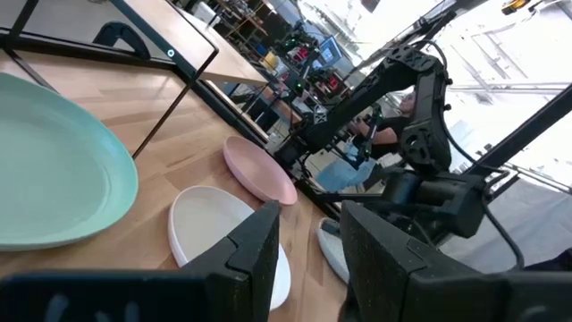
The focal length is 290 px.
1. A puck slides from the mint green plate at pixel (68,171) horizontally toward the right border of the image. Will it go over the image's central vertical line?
yes
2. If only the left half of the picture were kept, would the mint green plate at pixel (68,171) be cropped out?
no
